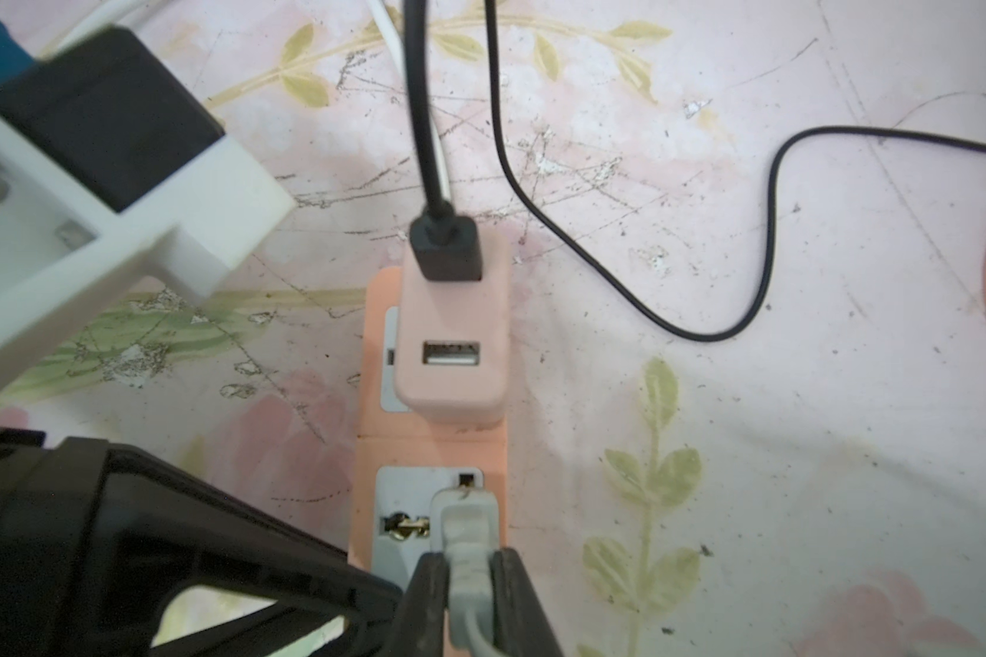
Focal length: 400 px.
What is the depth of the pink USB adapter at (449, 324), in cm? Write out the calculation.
True size ≈ 2.5 cm
Edge pixels: (399, 323), (509, 327)
Size in the image = sqrt((509 - 399)^2 + (327 - 323)^2) = 110 px
Distance from the camera = focal length * true size / size in the image = 400 * 2.5 / 110 = 9.1 cm
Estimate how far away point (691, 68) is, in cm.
18.7
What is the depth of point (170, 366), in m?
0.169
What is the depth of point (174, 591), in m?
0.069
